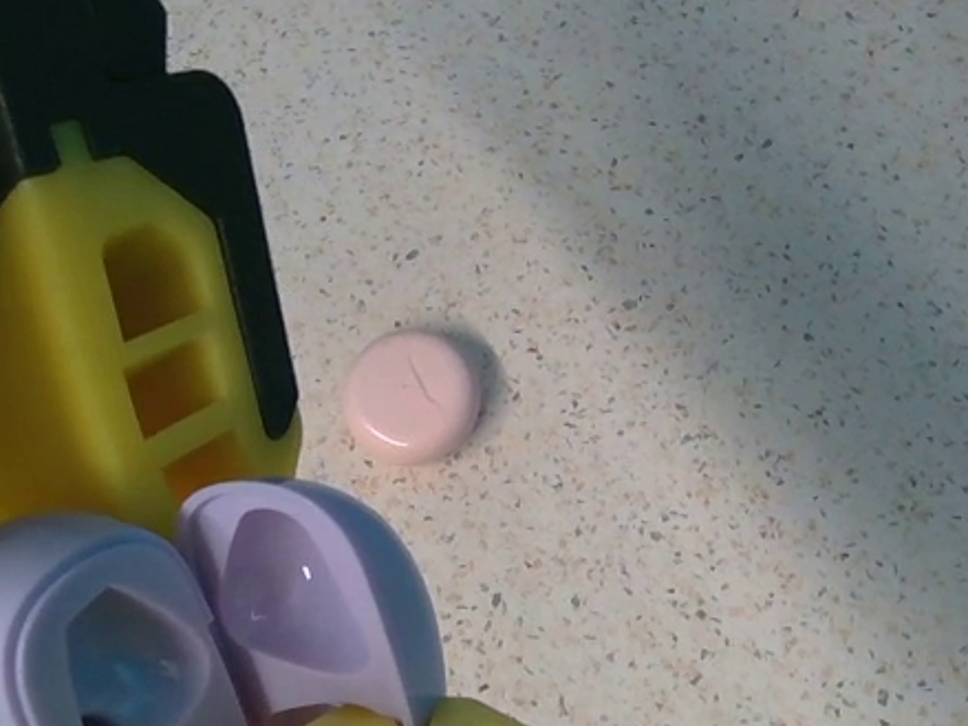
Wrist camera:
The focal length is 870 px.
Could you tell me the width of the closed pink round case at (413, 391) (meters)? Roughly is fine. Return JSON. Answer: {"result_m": 0.05}
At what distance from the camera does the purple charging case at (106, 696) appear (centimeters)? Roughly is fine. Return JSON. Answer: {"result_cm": 8}
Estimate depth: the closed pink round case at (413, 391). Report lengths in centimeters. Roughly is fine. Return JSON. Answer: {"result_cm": 30}
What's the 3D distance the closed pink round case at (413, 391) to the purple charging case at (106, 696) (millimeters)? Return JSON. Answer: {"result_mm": 230}
